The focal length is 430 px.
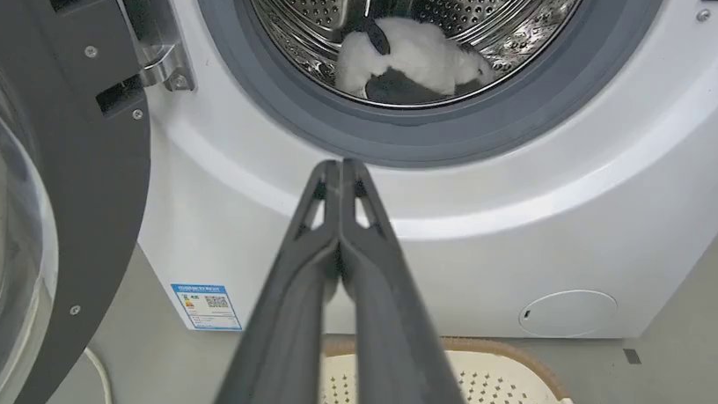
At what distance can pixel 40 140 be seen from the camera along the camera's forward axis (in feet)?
0.83

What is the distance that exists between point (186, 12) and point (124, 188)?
0.14 meters

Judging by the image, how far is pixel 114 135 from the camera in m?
0.30

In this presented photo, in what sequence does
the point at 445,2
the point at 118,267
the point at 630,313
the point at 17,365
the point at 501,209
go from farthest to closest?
1. the point at 445,2
2. the point at 630,313
3. the point at 501,209
4. the point at 118,267
5. the point at 17,365

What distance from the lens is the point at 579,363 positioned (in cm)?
59.9

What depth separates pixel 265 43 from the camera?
1.160 feet

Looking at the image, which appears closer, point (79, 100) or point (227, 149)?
point (79, 100)

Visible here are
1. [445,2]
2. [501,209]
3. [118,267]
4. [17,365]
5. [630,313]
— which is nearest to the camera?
[17,365]

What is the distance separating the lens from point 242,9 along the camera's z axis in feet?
1.05

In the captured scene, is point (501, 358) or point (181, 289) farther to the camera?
point (181, 289)

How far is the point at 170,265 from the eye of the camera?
510 millimetres

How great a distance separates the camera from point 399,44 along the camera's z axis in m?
0.47

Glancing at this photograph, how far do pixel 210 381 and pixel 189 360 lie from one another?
46 mm

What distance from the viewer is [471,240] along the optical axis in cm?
45.2

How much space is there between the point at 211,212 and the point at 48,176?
0.18 meters

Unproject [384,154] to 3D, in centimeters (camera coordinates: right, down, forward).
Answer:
(2.3, -4.5, 40.3)

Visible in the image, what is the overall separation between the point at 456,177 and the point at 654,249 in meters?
0.22

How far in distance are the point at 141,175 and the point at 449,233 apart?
29.2 centimetres

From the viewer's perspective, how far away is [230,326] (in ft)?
1.98

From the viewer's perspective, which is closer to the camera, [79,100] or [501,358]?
[79,100]

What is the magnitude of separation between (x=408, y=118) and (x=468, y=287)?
20.9 centimetres

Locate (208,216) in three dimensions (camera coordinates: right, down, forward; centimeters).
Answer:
(-15.6, 1.5, 44.4)

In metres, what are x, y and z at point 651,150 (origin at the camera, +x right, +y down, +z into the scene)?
(0.251, -0.043, 0.367)
